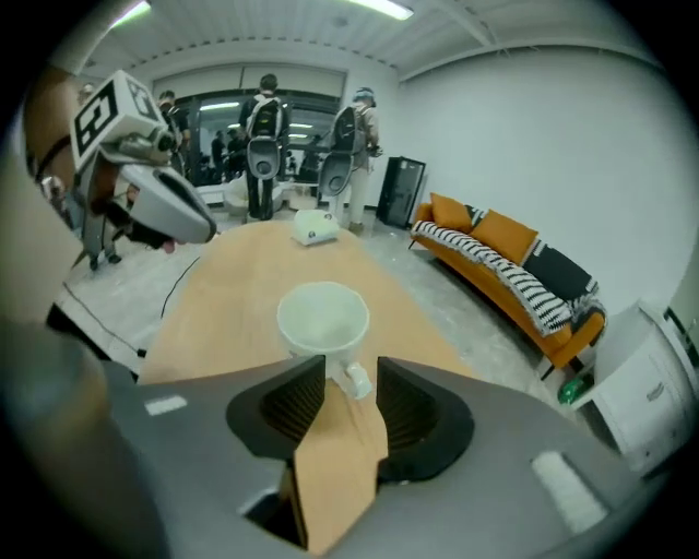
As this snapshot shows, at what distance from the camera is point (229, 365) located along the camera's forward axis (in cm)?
18.0

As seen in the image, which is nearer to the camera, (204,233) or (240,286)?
(204,233)

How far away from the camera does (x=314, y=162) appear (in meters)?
2.689

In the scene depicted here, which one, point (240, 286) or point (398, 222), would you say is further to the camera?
point (398, 222)

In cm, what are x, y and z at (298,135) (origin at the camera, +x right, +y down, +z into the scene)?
(-99.7, -261.5, 239.3)

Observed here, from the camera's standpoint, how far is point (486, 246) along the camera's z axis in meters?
1.207

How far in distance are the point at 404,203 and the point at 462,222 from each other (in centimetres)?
113.7

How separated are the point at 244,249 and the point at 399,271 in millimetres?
1182

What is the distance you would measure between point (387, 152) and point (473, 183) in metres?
1.791

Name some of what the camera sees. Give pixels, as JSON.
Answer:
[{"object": "mug", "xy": [322, 318]}]

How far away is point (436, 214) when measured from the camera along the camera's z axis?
139.6 centimetres

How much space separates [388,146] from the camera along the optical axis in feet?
8.179

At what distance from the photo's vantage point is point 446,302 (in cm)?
109.8

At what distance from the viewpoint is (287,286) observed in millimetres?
328

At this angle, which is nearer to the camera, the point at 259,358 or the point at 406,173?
the point at 259,358

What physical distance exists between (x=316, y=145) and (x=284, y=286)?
340.9cm

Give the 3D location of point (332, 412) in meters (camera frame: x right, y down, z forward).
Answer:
(-0.025, 0.161, 0.166)

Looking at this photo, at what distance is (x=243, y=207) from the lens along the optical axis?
191.4 cm
